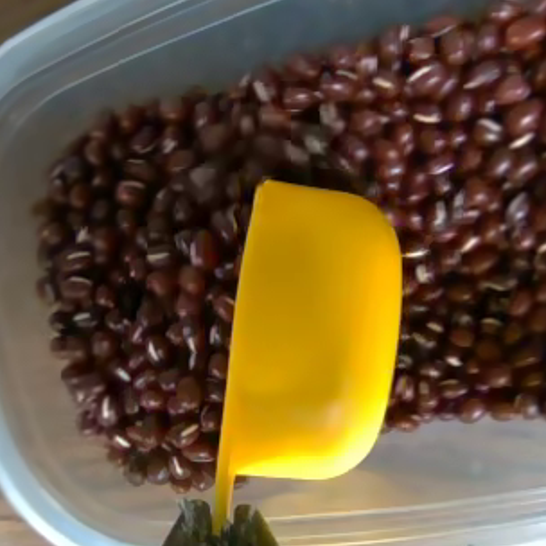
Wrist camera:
At what distance from the camera does the yellow scoop located at (318,286) appear? Answer in a sentence.
In this image, the depth of the yellow scoop located at (318,286) is roughly 102 mm.
how long is the thing, the yellow scoop located at (318,286)
Answer in a sentence.
The longest visible dimension of the yellow scoop located at (318,286) is 53 mm.
